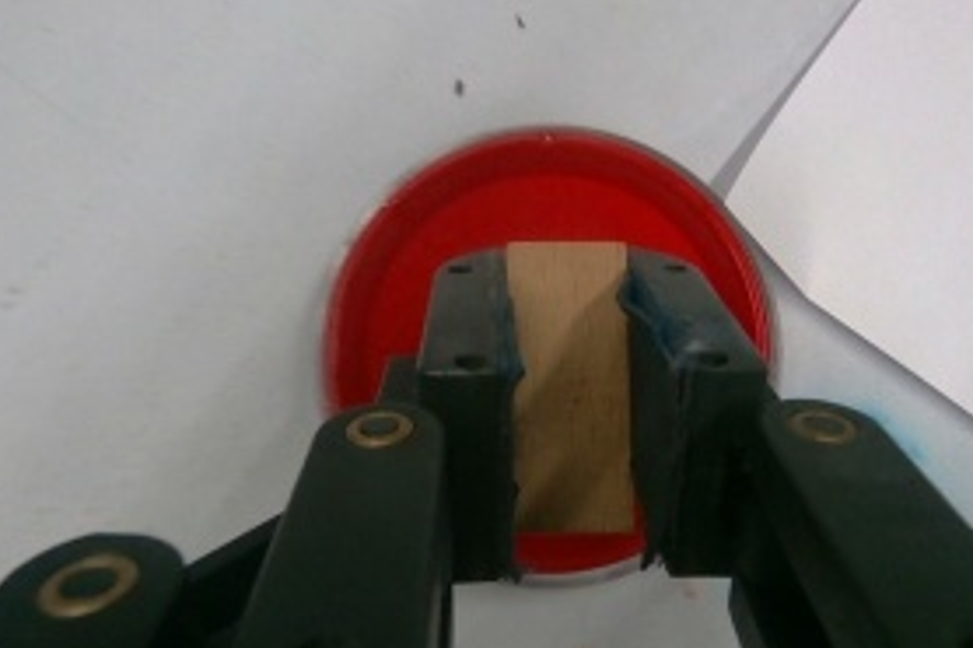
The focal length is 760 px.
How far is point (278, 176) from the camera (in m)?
0.15
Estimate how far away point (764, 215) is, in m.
0.14
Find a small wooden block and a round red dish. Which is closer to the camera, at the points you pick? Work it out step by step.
Small wooden block: at (575, 495), depth ≈ 10.2 cm
Round red dish: at (544, 183), depth ≈ 13.5 cm
Compare the depths: 10.2 < 13.5
Closer: small wooden block
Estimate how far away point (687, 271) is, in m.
0.10
